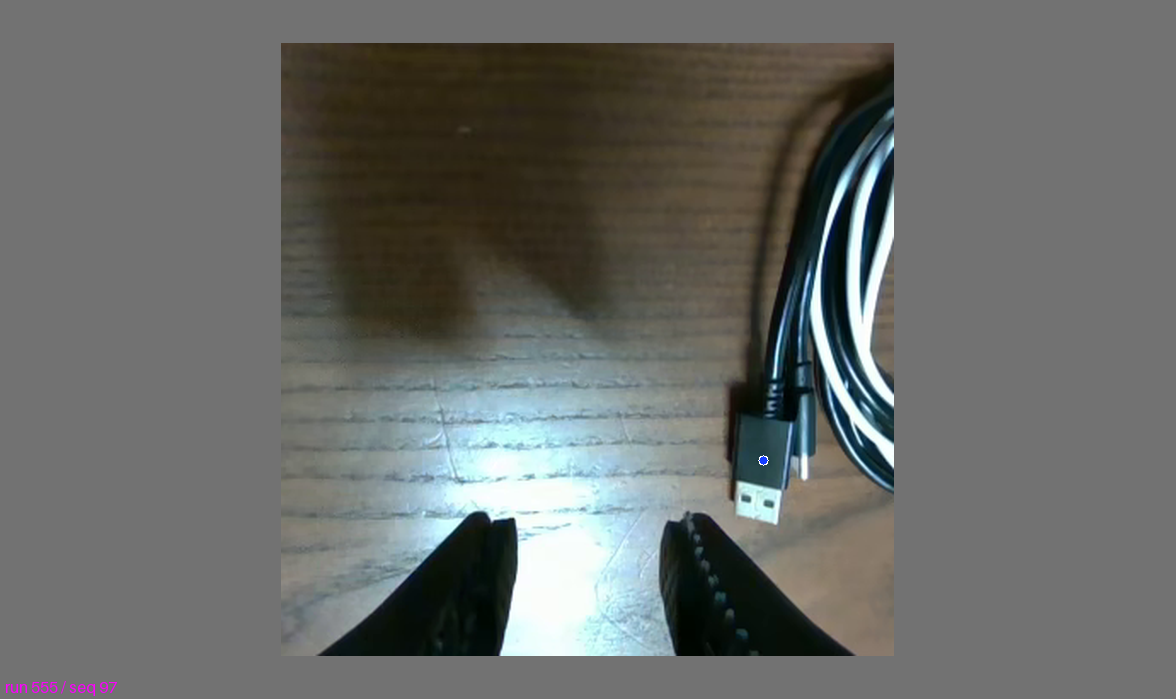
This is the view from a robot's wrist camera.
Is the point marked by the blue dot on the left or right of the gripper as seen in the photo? Looks like right.
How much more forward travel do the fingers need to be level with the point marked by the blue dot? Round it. Something like 2 inches.
